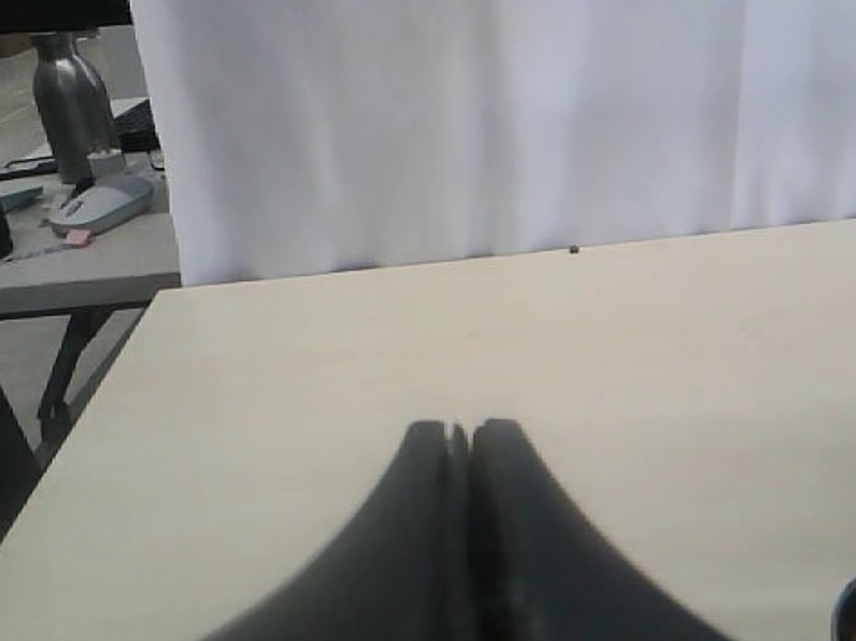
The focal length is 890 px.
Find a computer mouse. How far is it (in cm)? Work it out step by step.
Pixel: (120, 197)
Edge pixels: (55, 229), (148, 182)
Size in pixels = √((148 − 55)² + (229 − 182)²) = 104 px
True size ≈ 11.4 cm
Depth = focal length × true size ÷ size in pixels = 890 × 11.4 ÷ 104 = 97.6 cm
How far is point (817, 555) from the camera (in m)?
0.39
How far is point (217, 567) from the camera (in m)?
0.41
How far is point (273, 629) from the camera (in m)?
0.07
